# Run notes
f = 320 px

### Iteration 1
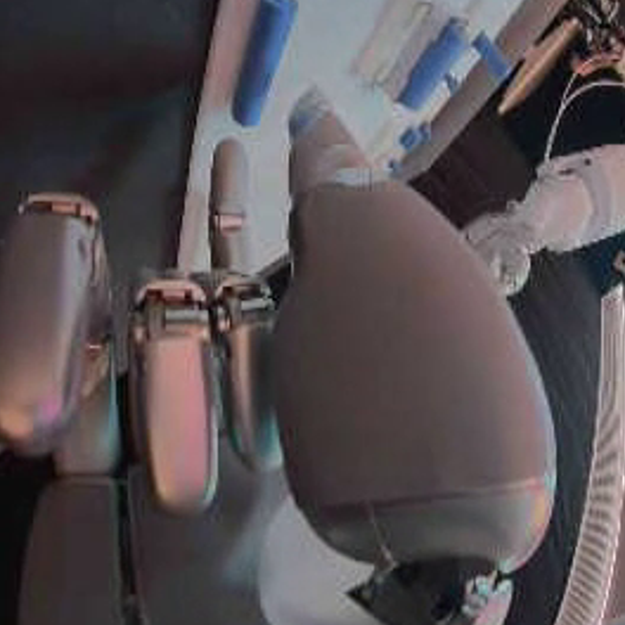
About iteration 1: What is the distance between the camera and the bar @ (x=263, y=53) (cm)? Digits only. 9.6
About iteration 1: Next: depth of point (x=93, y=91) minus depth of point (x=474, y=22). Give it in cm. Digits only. -13.5

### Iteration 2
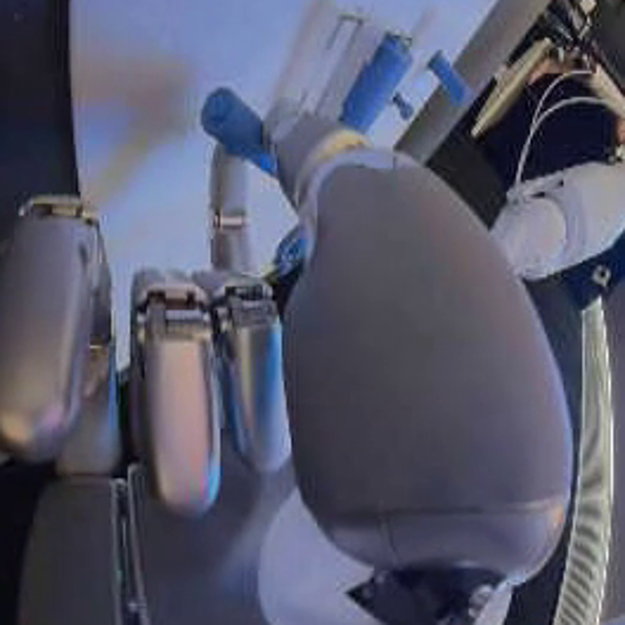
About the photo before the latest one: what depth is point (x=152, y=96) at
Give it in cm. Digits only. 9.9
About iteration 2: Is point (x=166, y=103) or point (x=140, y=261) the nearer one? point (x=166, y=103)
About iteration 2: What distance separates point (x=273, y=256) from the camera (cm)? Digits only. 38.3
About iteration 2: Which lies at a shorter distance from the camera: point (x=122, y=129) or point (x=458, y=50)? point (x=122, y=129)
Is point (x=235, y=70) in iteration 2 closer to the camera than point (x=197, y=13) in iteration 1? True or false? False.
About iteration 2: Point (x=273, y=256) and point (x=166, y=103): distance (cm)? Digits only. 27.6
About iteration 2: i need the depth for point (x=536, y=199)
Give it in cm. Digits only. 35.7
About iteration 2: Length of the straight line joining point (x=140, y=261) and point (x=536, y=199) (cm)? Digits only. 45.6
